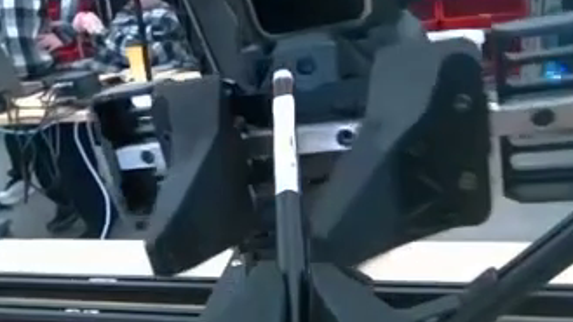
The depth of the spot at pixel (40, 307) is 500 mm.
Comparing the spot at pixel (124, 305) with the brush at (286, 190), the nearer to the camera is the brush at (286, 190).
Along the camera's viewing axis, the spot at pixel (28, 9) is 2308 mm out.
The scene depth at the spot at pixel (359, 136) is 154 mm.
The camera is separated from the spot at pixel (42, 18) by 2349 mm.
From the viewpoint of this photo, the spot at pixel (183, 279) is 521 mm away.
